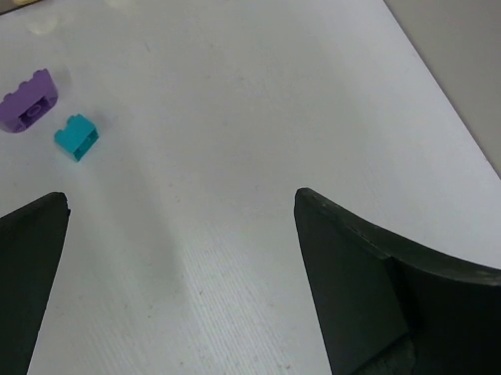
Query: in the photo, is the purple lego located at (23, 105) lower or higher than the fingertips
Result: Higher.
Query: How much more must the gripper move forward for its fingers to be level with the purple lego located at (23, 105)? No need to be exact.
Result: About 16 centimeters.
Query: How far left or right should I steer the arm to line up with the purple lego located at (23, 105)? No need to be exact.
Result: 14 centimeters to the left.
